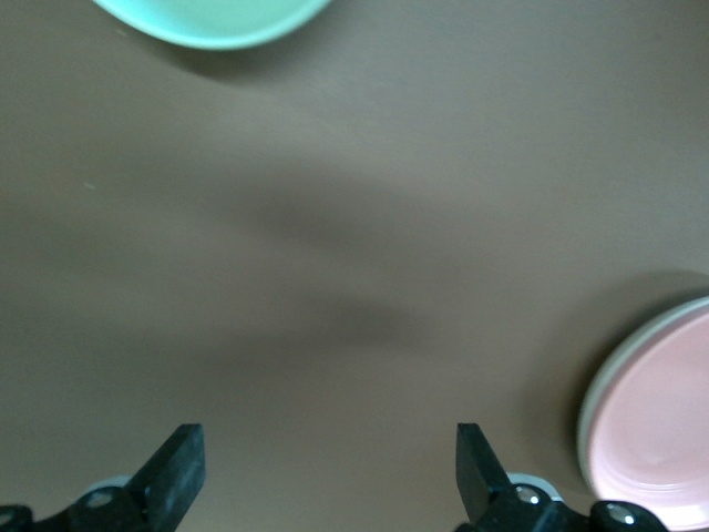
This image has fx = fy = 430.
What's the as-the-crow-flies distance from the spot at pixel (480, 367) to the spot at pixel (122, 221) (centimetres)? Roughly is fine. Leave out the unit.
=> 25
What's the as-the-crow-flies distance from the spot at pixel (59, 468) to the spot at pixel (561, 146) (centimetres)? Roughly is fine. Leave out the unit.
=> 39
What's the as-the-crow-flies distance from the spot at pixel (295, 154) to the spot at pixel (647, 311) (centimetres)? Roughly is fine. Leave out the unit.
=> 26
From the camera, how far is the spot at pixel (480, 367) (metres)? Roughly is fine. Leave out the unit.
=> 0.30
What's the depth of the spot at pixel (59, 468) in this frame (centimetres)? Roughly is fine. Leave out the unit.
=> 29
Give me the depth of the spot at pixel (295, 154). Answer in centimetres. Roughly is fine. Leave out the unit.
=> 25
